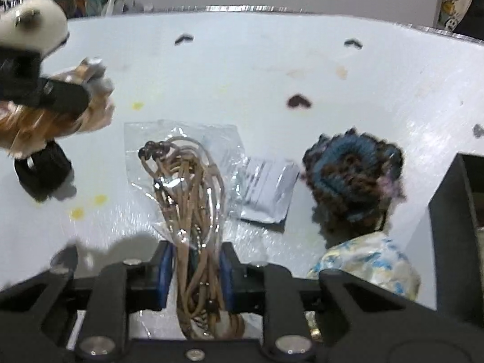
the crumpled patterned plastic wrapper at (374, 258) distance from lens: 18.8 centimeters
